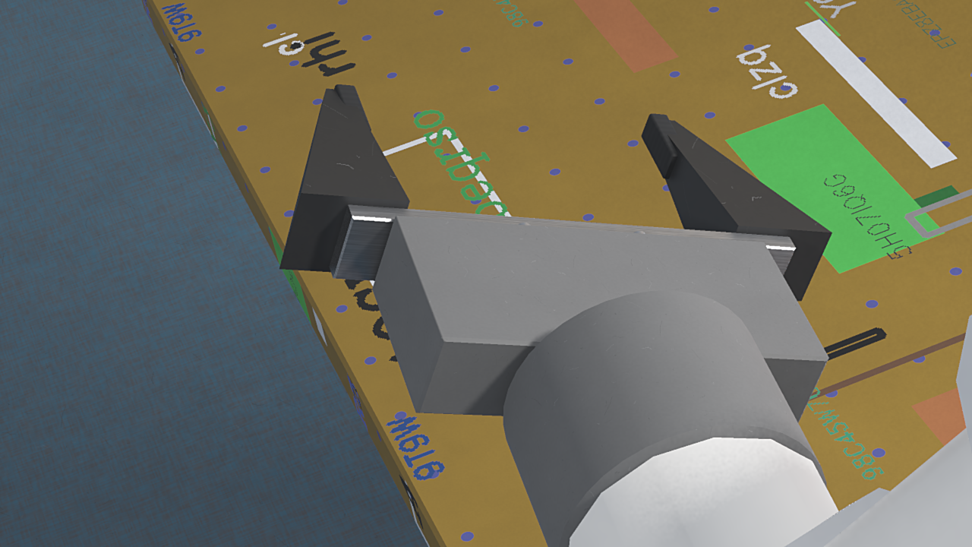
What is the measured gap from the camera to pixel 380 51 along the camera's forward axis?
1277 millimetres

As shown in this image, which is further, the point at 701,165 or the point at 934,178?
the point at 934,178

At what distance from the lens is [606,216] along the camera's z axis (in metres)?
1.135

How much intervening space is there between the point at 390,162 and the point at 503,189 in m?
0.067

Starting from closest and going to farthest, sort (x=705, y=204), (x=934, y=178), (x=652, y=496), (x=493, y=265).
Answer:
(x=652, y=496) < (x=493, y=265) < (x=705, y=204) < (x=934, y=178)

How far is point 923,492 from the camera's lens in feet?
1.506

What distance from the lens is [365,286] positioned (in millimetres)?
1122

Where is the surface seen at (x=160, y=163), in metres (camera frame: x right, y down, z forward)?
(-0.373, -0.126, 2.701)

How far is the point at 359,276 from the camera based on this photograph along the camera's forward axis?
0.624 metres

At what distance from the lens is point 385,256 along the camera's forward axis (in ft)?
2.028

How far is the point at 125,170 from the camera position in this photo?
8.862 ft

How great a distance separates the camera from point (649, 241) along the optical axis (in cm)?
63.7

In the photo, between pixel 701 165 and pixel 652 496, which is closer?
pixel 652 496

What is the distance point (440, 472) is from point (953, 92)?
341 mm

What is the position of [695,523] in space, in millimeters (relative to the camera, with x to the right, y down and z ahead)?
(47, 56, 523)

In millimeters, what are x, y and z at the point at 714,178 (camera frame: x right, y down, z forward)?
(66, -27, 680)

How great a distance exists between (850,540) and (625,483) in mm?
77

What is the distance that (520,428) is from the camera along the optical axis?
1.902ft

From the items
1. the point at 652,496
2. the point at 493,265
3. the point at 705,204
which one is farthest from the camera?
the point at 705,204

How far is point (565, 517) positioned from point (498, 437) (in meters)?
0.476

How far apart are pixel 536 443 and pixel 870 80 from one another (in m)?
0.655

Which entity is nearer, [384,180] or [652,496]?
[652,496]

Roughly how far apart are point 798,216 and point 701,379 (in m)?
0.129
